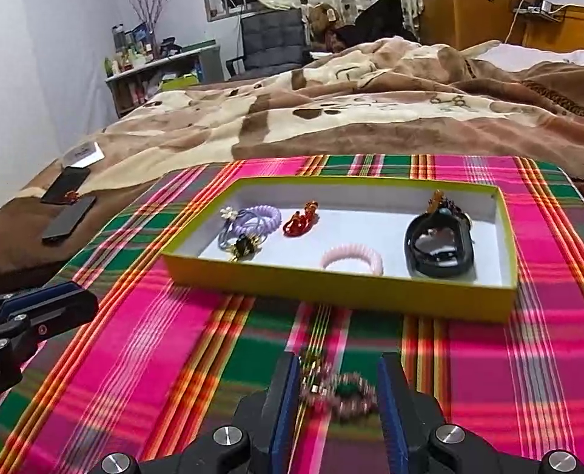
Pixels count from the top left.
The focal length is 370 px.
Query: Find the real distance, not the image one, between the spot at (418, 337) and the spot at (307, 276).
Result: 8.6 centimeters
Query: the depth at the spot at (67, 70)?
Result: 181.4 centimeters
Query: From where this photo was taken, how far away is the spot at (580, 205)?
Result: 32.1 centimeters
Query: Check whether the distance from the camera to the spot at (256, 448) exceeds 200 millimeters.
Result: Nope
